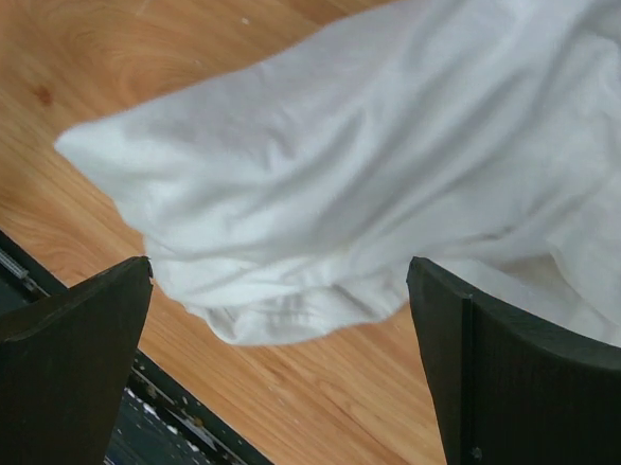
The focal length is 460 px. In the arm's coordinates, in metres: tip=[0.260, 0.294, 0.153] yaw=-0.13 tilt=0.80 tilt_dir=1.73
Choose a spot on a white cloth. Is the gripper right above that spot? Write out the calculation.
White cloth: pixel (497, 128)
Where the gripper would land: (320, 237)
Error right in the picture ~ 0.072 m
Error up in the picture ~ 0.049 m
Picture right, in the arm's axes = (cos(yaw), sin(yaw)) = (cos(-0.13), sin(-0.13)) = (0.992, -0.130)
Picture up, in the arm's axes = (-sin(yaw), cos(yaw)) = (0.130, 0.992)
Move = error right * picture right + error up * picture up = 0.072 * (0.992, -0.130) + 0.049 * (0.130, 0.992) = (0.078, 0.039) m
Goal = tip + move = (0.260, 0.294) + (0.078, 0.039) = (0.338, 0.333) m
Length of the move = sqrt(0.078**2 + 0.039**2) = 0.087 m
Lined up (within 0.02 m)? 0.087 >= 0.02, so no
